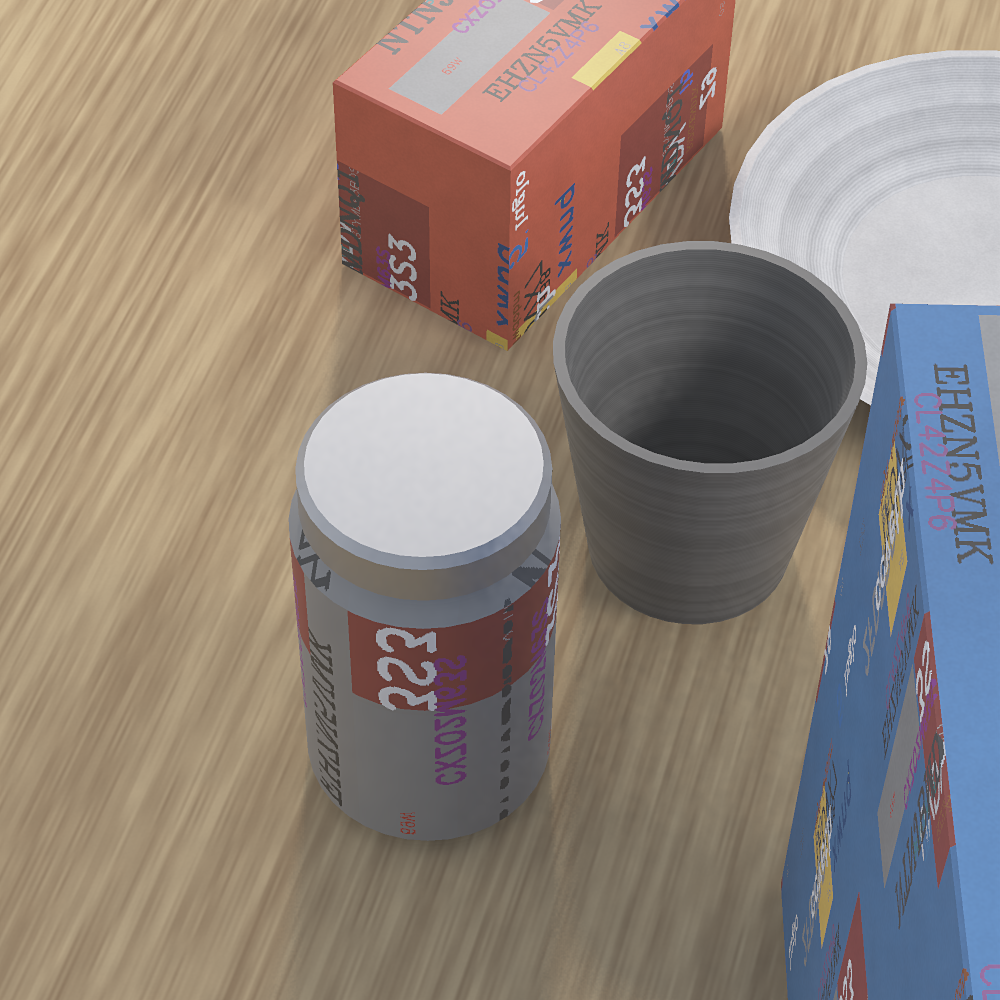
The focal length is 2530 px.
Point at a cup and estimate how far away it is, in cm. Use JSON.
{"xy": [702, 395], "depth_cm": 69.1}
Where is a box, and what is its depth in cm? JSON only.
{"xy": [518, 144], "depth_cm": 68.8}
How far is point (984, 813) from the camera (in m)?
0.40
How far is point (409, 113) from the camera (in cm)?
69.6
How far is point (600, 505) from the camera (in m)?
0.65
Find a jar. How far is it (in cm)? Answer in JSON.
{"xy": [426, 603], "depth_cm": 55.8}
